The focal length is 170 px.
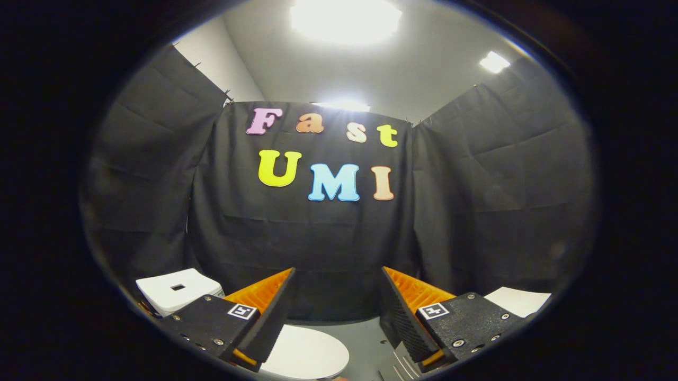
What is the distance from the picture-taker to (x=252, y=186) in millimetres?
1132

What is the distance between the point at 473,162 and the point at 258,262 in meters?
1.581

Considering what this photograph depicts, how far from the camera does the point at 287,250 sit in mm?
1060

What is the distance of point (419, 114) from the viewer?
3.138 metres

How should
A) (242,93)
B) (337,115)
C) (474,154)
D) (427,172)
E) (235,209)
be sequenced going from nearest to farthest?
(474,154), (235,209), (427,172), (337,115), (242,93)

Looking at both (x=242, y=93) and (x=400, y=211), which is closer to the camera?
(x=400, y=211)

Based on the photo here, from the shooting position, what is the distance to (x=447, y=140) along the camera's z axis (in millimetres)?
1100

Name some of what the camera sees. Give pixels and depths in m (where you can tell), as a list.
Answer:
- white box (177, 290)
- pale ceiling (423, 69)
- black cloth wall (339, 248): 1.131 m
- toilet lid (310, 352)

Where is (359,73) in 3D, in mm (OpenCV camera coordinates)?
(268, -2525, 2318)

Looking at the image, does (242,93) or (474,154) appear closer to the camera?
(474,154)

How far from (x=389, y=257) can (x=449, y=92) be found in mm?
3400

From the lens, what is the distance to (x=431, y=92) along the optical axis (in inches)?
94.46

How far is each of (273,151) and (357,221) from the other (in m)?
0.899

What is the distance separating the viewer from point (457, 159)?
3.205 feet

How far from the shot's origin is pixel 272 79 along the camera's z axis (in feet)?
8.124

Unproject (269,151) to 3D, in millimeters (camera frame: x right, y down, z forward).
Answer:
(-595, -419, 1246)

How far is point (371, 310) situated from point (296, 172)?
135.1 cm

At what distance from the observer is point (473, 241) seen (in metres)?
0.722
